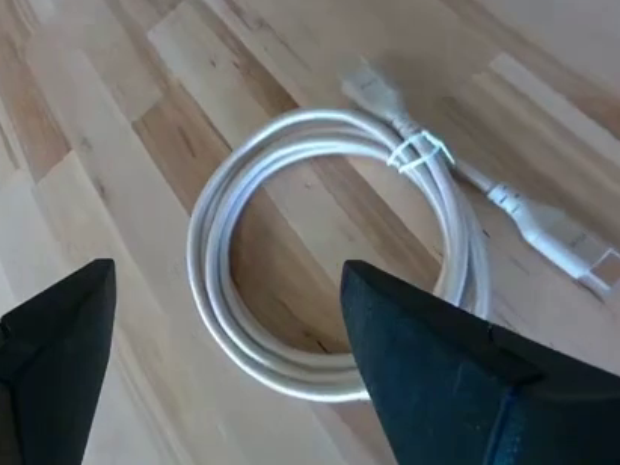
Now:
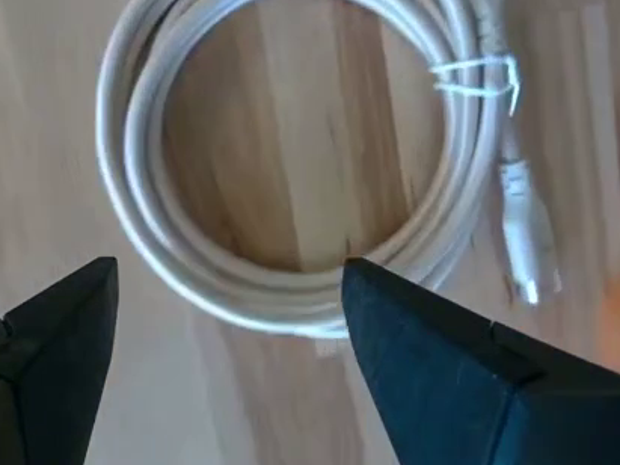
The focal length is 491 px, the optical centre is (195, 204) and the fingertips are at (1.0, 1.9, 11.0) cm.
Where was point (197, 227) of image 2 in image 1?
[275, 338]
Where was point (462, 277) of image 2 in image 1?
[528, 301]
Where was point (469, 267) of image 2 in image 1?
[531, 289]
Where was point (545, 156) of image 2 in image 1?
[537, 170]
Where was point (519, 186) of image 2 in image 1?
[510, 203]
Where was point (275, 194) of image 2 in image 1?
[328, 297]
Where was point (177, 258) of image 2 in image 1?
[266, 365]
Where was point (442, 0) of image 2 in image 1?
[360, 126]
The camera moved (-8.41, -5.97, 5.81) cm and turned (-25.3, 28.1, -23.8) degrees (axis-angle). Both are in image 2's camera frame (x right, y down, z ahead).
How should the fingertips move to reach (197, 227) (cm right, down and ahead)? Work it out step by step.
Same point in image 1: (275, 338)
Lens distortion: small
Without the rotation = (275, 338) rotated by (25.3, -28.1, 23.8) degrees = (14, 89)
Disparity in x = 14 − 197 = -183 px
Pixels from centre = 14 − 195 = -181 px
Depth = (focal length × move right − pixels from centre × move ahead) ÷ disparity = (491 × (-8.41) − (-181) × 5.81) ÷ (-183) = (-4129.31 − (-1051.61)) ÷ (-183) = -3077.7 ÷ (-183) = 16.8 cm
Right of the camera = (x − centre x) × depth ÷ focal length = (197 − 195) × 16.8 ÷ 491 = 0.1 cm
Down from the camera = (y − centre y) × depth ÷ focal length = (227 − 204) × 16.8 ÷ 491 = 0.8 cm
From the fingertips = (right, down, depth) − fingertips = (0.1, 0.8, 16.8) − (1.0, 1.9, 11.0) = (-0.9, -1.1, 5.8) cm
Would closing now pinch that exact spot? no
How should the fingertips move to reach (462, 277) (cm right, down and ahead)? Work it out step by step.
Same point in image 1: (528, 301)
Lens distortion: small
Without the rotation = (528, 301) rotated by (25.3, -28.1, 23.8) degrees = (234, 144)
Disparity in x = 234 − 462 = -228 px
Pixels from centre = 234 − 195 = 39 px
Depth = (focal length × move right − pixels from centre × move ahead) ÷ disparity = (491 × (-8.41) − 39 × 5.81) ÷ (-228) = (-4129.31 − 226.59) ÷ (-228) = -4355.9 ÷ (-228) = 19.1 cm
Right of the camera = (x − centre x) × depth ÷ focal length = (462 − 195) × 19.1 ÷ 491 = 10.4 cm
Down from the camera = (y − centre y) × depth ÷ focal length = (277 − 204) × 19.1 ÷ 491 = 2.8 cm
From the fingertips = (right, down, depth) − fingertips = (10.4, 2.8, 19.1) − (1.0, 1.9, 11.0) = (9.4, 0.9, 8.1) cm
Would closing now pinch that exact spot? no
